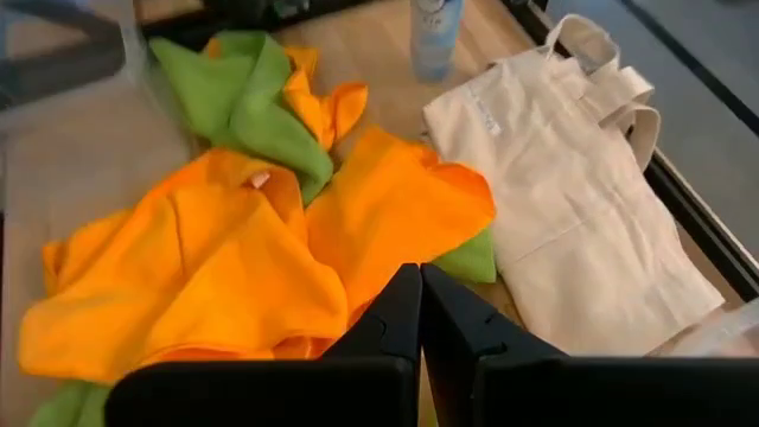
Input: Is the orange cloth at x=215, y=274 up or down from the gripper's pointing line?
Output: Down.
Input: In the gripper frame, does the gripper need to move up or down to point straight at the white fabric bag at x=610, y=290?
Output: Down.
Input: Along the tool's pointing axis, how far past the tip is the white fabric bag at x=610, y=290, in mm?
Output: Approx. 222 millimetres.
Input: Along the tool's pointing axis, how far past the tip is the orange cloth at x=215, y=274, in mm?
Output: Approx. 229 millimetres.
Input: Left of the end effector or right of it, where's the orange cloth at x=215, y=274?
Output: Left.
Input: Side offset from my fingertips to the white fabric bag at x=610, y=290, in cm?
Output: Right: 20.2 centimetres.
